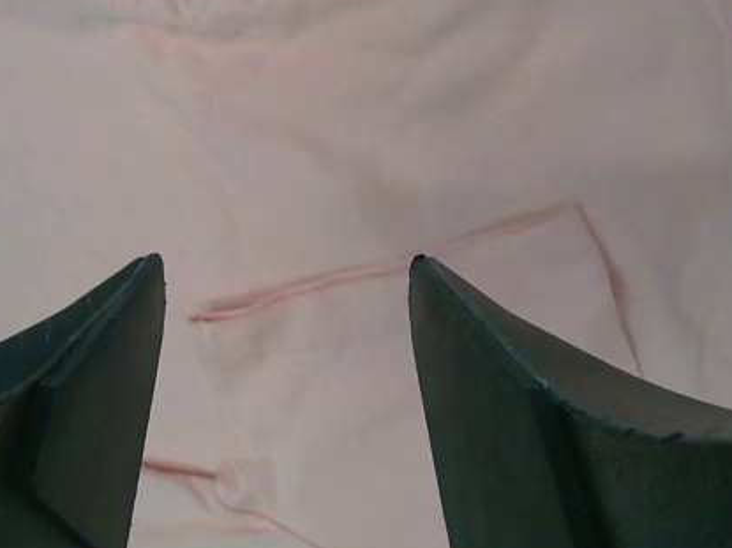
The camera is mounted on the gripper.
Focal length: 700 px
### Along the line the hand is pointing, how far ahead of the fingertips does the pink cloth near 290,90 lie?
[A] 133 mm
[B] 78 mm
A

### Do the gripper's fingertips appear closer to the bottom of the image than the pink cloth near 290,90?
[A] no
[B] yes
B

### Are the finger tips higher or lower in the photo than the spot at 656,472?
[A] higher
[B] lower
A

